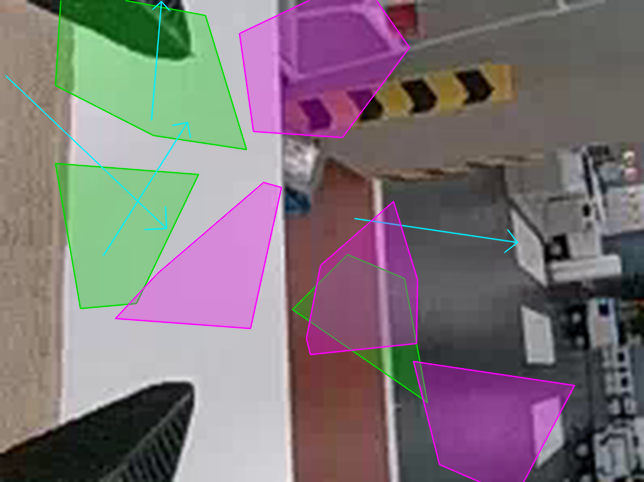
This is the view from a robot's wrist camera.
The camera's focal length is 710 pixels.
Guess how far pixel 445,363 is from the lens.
411 cm.
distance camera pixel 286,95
250 cm.
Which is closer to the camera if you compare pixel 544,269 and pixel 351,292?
Pixel 351,292.
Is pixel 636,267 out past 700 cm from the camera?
Yes.
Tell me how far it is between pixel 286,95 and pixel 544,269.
663 cm.
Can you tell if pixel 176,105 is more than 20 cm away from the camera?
Yes.
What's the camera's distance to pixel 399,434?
334 cm.
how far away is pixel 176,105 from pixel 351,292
255 cm.
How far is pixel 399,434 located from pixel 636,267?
1069 cm.
